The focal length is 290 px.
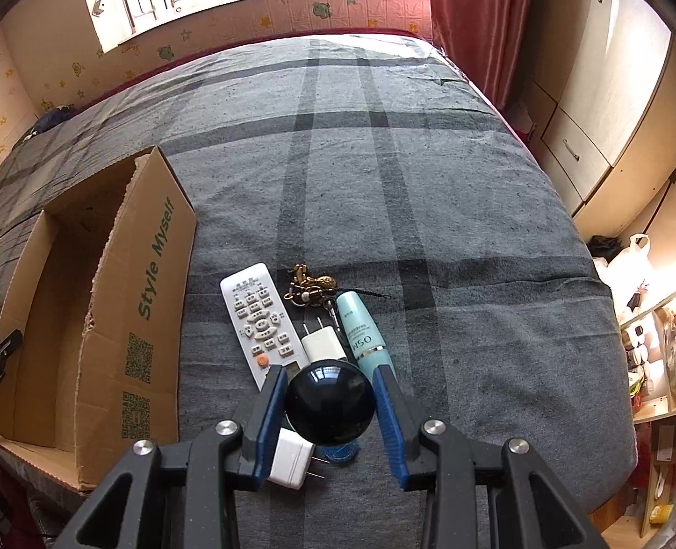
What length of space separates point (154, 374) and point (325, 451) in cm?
14.6

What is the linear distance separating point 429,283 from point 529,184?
0.23m

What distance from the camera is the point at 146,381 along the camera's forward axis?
16.9 centimetres

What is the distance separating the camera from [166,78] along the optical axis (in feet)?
1.97

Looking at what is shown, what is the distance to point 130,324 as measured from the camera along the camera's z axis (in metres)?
0.17

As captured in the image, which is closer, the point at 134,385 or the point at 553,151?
the point at 134,385

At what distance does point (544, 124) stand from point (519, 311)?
3.709 ft

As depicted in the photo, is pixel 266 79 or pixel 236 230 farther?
pixel 266 79

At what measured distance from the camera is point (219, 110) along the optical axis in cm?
46.1

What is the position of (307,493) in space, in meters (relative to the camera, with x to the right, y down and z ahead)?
(-0.022, 0.164, 0.170)

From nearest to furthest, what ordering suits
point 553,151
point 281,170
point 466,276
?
1. point 466,276
2. point 281,170
3. point 553,151

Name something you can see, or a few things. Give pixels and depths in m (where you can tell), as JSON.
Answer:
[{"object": "wardrobe", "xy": [593, 128]}, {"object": "glossy black ball", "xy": [331, 402], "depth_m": 0.098}, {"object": "teal bottle", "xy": [362, 334], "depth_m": 0.218}, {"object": "white remote", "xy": [262, 321], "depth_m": 0.231}, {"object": "brass keychain", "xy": [310, 288], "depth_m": 0.259}, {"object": "white charger plug", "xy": [325, 345], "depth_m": 0.215}]

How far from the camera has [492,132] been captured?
0.38 meters

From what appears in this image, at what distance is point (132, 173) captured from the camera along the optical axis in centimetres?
23.6

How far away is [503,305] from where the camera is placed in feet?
0.78

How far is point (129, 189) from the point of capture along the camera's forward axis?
18.2 cm

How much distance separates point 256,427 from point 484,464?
6.6cm

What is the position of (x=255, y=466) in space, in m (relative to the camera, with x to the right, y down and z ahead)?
(-0.021, 0.049, 0.061)
